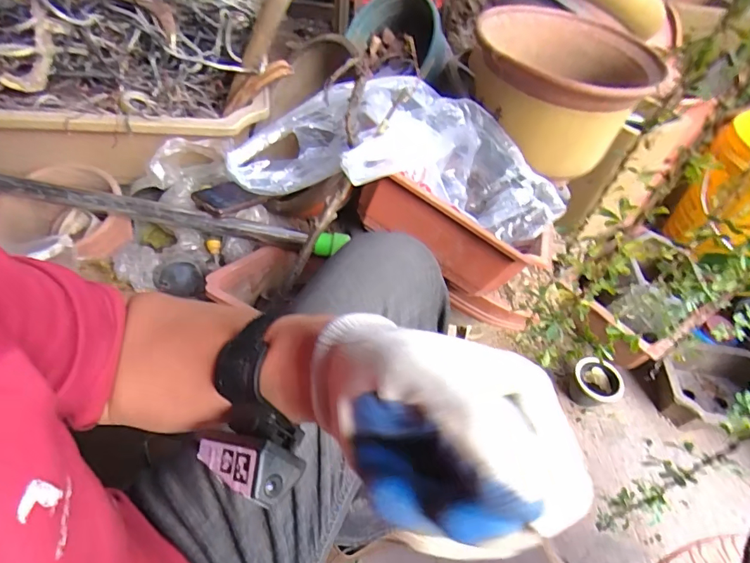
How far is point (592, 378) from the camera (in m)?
0.793
